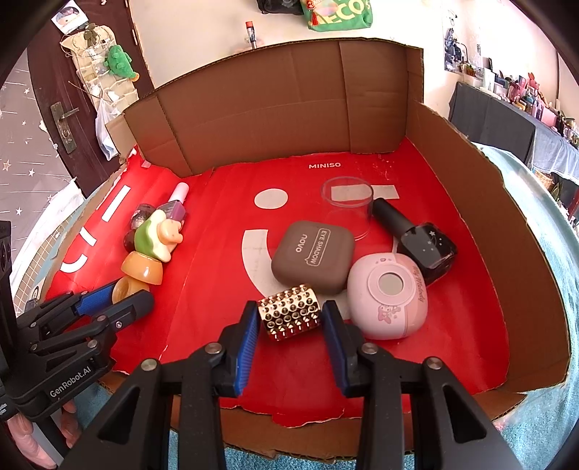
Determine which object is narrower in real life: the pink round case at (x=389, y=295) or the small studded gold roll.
the small studded gold roll
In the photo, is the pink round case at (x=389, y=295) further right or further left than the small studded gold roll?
right
